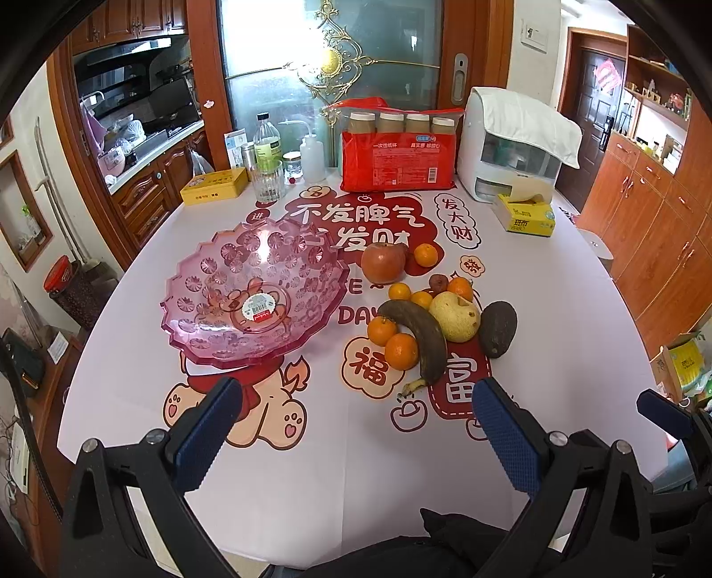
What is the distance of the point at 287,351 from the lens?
0.285m

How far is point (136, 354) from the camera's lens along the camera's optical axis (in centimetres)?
34.5

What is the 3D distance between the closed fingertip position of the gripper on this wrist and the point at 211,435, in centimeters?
7.3

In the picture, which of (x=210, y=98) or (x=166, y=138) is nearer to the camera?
(x=210, y=98)

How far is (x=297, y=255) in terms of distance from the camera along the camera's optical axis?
1.416 ft

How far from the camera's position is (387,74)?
0.541 metres

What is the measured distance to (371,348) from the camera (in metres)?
0.361

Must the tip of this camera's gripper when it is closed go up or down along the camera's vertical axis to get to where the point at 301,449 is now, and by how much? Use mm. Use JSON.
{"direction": "down", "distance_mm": 133}

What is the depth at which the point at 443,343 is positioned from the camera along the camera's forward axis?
31.4 cm

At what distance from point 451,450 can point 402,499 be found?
0.081 meters

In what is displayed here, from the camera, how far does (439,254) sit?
18.91 inches

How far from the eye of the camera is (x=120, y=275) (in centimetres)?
108.6

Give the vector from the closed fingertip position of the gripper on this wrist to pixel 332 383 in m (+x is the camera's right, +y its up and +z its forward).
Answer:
(-0.027, -0.066, 0.200)

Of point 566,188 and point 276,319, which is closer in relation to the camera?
point 276,319

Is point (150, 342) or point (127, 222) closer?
point (150, 342)

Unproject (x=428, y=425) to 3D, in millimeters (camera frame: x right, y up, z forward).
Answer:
(87, -146, 292)

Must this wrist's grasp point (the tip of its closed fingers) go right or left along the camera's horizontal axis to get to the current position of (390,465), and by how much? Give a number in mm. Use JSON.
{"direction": "right", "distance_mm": 40}

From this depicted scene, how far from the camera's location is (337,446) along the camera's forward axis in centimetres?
27.9

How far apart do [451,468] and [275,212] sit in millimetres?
588

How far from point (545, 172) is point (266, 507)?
85.4cm

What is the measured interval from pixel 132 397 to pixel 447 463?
1.467 feet

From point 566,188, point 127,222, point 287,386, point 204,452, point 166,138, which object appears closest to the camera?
point 204,452

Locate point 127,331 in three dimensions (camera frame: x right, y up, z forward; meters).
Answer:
(-0.417, -0.054, 0.373)

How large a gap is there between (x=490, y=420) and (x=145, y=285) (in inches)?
23.96

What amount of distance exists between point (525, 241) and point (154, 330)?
76.2 cm

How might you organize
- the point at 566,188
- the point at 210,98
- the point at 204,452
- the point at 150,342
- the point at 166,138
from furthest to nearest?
the point at 566,188 > the point at 166,138 > the point at 210,98 > the point at 150,342 > the point at 204,452

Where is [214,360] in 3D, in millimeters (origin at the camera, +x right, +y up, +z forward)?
(-157, -66, 275)
